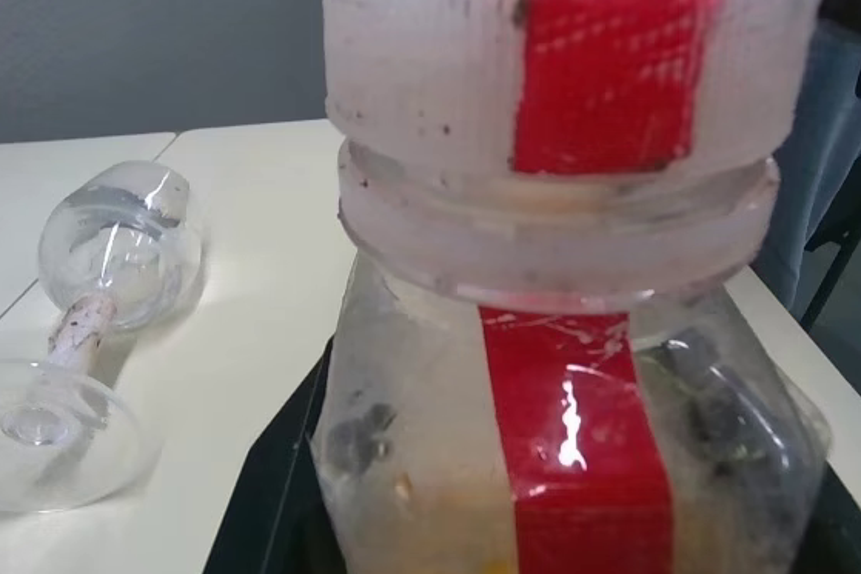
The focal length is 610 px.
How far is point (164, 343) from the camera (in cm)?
29.5
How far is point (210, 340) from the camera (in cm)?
29.5
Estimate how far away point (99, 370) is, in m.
0.28
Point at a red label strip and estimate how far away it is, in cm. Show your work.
Location: (619, 3)
Opposite edges: (525, 53), (703, 53)
Apparent size = 703 - 525 = 178 px
Actual size ≈ 1.8 cm
Distance = focal length × actual size / apparent size = 610 × 1.8 / 178 = 6.2 cm
